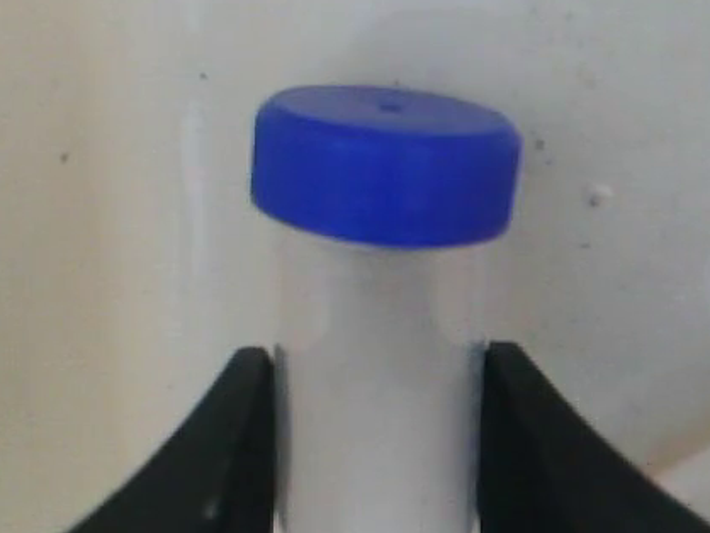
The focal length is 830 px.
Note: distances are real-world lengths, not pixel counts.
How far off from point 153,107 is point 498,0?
0.058 metres

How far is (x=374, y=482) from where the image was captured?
0.109m

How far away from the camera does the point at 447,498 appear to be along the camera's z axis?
0.114 meters

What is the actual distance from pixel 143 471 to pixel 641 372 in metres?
0.081

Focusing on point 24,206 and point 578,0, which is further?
point 24,206

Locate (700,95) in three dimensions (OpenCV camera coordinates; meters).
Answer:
(0.047, -0.023, 0.111)

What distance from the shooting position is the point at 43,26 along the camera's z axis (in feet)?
0.442

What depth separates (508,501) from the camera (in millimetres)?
86

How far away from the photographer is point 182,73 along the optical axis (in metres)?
0.131

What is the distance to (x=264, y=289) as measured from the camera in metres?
0.145

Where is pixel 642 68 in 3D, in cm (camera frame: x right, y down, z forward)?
(3.9, -2.7, 11.1)

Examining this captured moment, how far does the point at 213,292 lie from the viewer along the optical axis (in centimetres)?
14.9

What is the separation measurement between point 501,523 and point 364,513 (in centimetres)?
2.7

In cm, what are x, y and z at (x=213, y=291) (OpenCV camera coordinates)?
(-2.5, 0.4, 14.9)

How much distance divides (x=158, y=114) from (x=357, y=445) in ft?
0.209

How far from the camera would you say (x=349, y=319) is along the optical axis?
0.345 ft

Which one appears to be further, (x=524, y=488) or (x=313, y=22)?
(x=313, y=22)

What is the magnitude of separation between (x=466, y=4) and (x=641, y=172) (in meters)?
0.034

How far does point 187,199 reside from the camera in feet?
0.464

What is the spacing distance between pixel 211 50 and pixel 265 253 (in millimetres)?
35

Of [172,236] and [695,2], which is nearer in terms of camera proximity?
[695,2]
